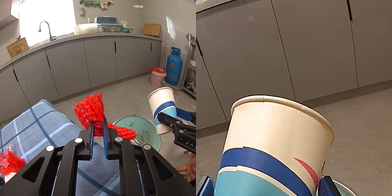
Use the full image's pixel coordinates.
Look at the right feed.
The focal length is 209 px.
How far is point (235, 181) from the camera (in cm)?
9.8
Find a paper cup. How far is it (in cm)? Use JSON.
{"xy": [271, 193], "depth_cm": 9.5}
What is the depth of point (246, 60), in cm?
105.0
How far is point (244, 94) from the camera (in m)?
1.156
